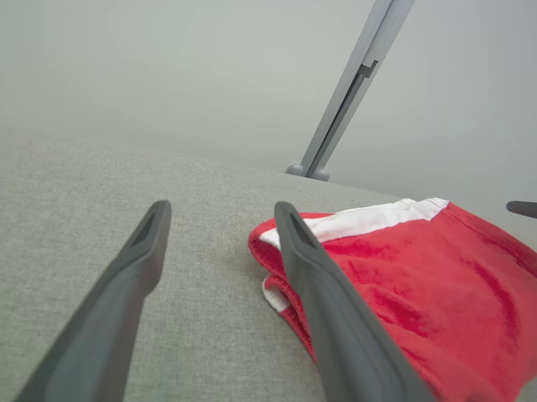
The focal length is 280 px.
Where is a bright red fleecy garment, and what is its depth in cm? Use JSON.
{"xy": [454, 318], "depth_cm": 20.3}
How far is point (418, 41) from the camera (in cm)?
53.2
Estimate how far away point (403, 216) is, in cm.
31.4
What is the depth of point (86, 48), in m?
0.53
